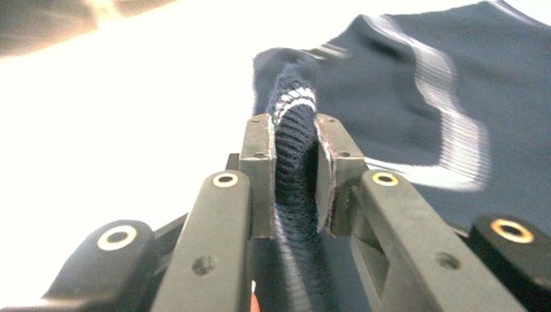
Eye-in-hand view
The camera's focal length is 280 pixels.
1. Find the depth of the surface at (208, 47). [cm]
25.4 cm
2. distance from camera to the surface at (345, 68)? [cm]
22.5 cm
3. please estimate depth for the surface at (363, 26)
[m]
0.256 m
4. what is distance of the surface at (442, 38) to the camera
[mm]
244 mm
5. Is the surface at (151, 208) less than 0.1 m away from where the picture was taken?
no
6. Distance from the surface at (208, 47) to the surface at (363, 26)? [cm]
14.2 cm
